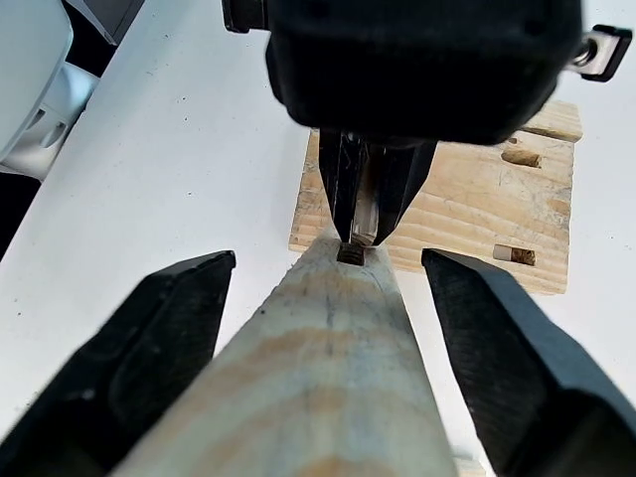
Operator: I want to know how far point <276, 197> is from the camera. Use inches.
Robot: 10.4 inches.
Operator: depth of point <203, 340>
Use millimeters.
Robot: 82 millimeters.
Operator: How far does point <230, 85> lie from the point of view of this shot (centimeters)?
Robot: 27.6 centimeters.
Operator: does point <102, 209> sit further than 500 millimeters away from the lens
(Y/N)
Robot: N.
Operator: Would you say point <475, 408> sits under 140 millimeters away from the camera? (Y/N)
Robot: Y.
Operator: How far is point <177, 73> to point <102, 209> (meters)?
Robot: 0.138 meters.
